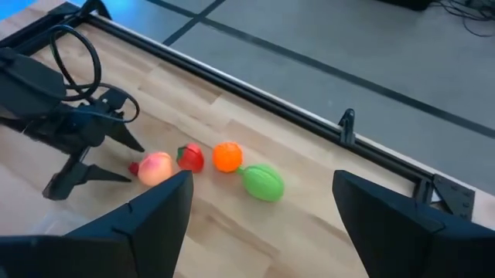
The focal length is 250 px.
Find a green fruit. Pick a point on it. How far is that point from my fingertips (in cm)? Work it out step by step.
Where the fingertips would meet: at (270, 181), depth ≈ 10.9 cm
Green fruit: at (261, 180), depth ≈ 38.7 cm
Forward = object depth - fingertip depth = 38.7 - 10.9 = 27.8 cm
Right of the fingertips ≈ 1.3 cm
Down from the fingertips ≈ 4.6 cm
Total distance = sqrt(forward^2 + right^2 + down^2) = sqrt(27.8^2 + 1.3^2 + 4.6^2) = 28.2 cm
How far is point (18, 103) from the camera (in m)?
0.256
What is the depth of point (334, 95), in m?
1.754
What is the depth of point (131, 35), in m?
0.616
